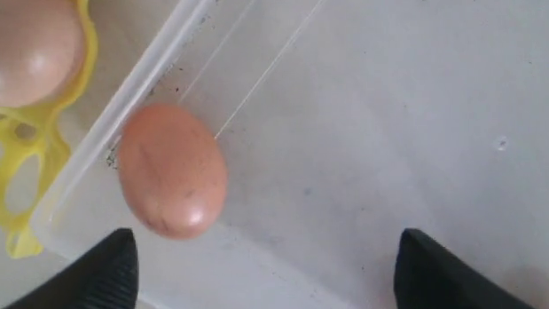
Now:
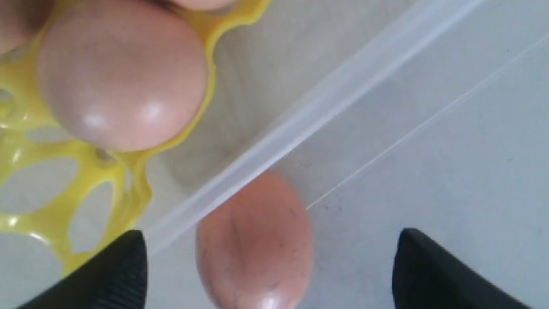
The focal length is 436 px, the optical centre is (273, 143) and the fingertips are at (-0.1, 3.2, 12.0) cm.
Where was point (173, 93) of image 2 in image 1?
[52, 45]
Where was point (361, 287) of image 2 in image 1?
[279, 197]
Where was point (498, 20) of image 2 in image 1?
out of view
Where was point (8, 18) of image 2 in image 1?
out of view
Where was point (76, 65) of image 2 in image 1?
out of view
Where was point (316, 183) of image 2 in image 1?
[218, 111]
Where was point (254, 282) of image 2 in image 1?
[173, 196]
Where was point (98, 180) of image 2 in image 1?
[24, 155]
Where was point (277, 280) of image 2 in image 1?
[191, 189]
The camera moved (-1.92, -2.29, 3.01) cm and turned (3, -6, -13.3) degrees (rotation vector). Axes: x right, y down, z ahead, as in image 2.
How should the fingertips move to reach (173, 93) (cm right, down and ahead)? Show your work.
In image 1: (52, 45)
Lens distortion: small
With the camera's turn undone = (52, 45) rotated by (-3, 6, 13.3) degrees = (132, 32)
Parallax in y = 32 - 93 = -61 px
Pixels from centre = 32 - 143 = -111 px
Depth = (focal length · move down - pixels from centre · move ahead) / parallax = (436 · (-2.29) - (-111) · 3.01) / (-61) = (-998.44 - (-334.11)) / (-61) = -664.33 / (-61) = 10.9 cm
Right of the camera = (x - centre x) · depth / focal length = (173 - 273) · 10.9 / 436 = -2.5 cm
Down from the camera = (y - centre y) · depth / focal length = (93 - 143) · 10.9 / 436 = -1.2 cm
From the fingertips = (right, down, depth) - fingertips = (-2.5, -1.2, 10.9) - (-0.1, 3.2, 12.0) = (-2.4, -4.4, -1.1) cm
Would closing now pinch that exact spot? no
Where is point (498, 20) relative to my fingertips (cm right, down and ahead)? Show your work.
In image 1: out of view, so can't triangulate
Depth by eye ≈ 15.9 cm
Right of the camera = (x - centre x) · depth / focal length = (498 - 273) · 15.9 / 436 = 8.2 cm
Down from the camera = (y - centre y) · depth / focal length = (20 - 143) · 15.9 / 436 = -4.5 cm
From the fingertips = (right, down, depth) - fingertips = (8.2, -4.5, 15.9) - (-0.1, 3.2, 12.0) = (8.3, -7.7, 3.9) cm
Would closing now pinch that exact spot? no
